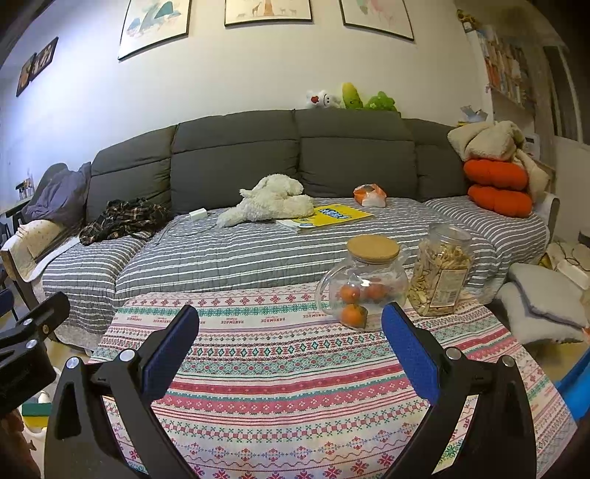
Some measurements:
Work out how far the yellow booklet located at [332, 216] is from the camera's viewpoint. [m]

Roughly 0.655 m.

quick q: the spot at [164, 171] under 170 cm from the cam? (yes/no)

Yes.

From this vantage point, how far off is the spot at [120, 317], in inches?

Roughly 14.4 in.

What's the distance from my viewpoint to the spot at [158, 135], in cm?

Roughly 90.4 cm.

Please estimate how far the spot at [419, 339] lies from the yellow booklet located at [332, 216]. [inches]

Roughly 23.7 in.

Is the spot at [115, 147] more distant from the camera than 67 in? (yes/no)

No.

